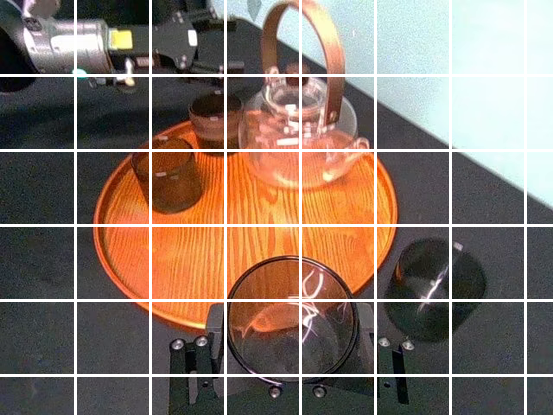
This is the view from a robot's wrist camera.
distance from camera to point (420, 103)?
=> Depth: 0.489 m.
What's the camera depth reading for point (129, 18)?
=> 0.912 m from the camera.
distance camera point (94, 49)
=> That's 0.362 m.
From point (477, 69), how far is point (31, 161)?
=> They're about 0.583 m apart.
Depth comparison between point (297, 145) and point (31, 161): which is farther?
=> Point (31, 161) is further away.
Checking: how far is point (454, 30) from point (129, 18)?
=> Straight line: 0.853 m.
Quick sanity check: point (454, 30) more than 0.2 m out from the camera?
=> yes
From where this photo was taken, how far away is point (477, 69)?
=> Roughly 0.398 m from the viewpoint.
